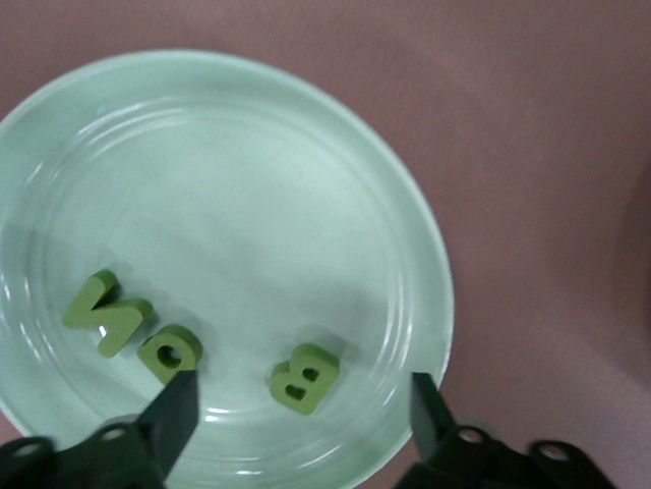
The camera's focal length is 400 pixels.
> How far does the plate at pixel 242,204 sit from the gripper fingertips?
85mm
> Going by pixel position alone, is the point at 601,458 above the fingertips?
no
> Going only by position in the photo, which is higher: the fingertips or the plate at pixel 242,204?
the plate at pixel 242,204
